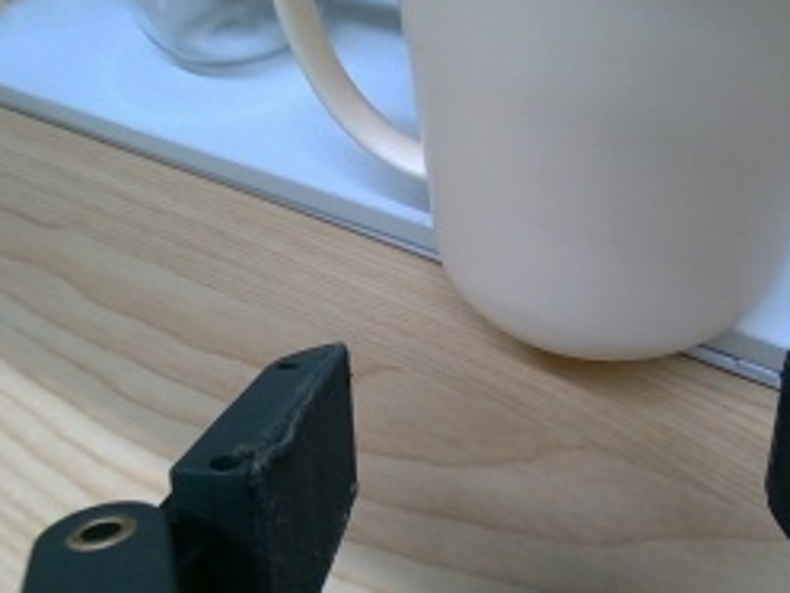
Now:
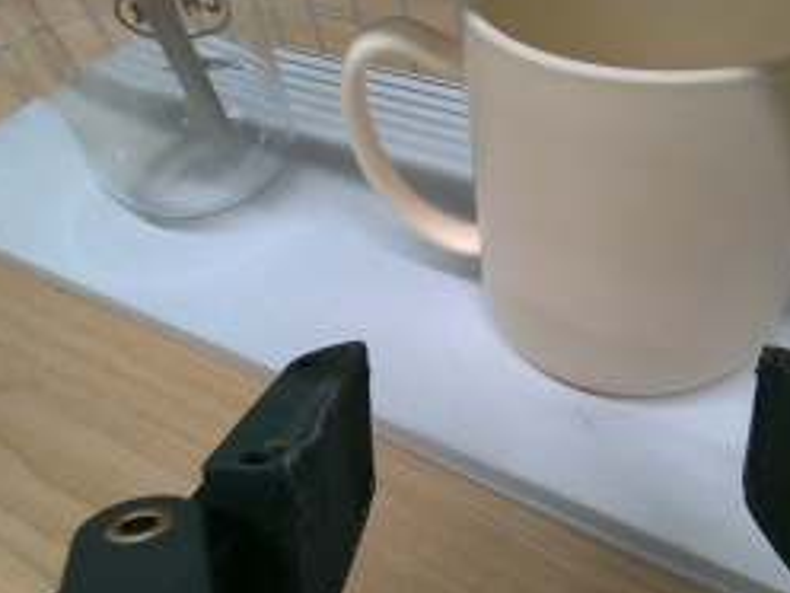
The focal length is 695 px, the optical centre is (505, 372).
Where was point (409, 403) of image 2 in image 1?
hidden
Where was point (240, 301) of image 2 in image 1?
[284, 135]
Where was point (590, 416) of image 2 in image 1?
hidden
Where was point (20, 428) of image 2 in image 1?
[70, 259]
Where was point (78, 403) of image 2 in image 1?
[125, 237]
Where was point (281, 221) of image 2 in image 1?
hidden
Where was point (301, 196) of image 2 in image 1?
[340, 46]
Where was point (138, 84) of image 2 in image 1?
out of view
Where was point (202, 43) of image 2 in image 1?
out of view
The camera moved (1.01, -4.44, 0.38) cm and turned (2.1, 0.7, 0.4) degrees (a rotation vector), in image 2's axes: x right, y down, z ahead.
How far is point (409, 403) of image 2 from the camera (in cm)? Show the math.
In image 1: hidden, so can't triangulate
Depth by eye ~ 18.9 cm
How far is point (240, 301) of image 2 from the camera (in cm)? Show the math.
In image 1: (284, 135)
Lens distortion: small
With the camera's turn undone = (284, 135) rotated by (-2.1, -0.7, -0.4) degrees = (276, 164)
Disparity in y = 164 - 301 = -137 px
Pixels from centre = 164 - 372 = -208 px
Depth = (focal length * move down - pixels from centre * move ahead) / disparity = (695 * (-4.44) - (-208) * 0.38) / (-137) = (-3085.8 - (-79.04)) / (-137) = -3006.76 / (-137) = 21.9 cm
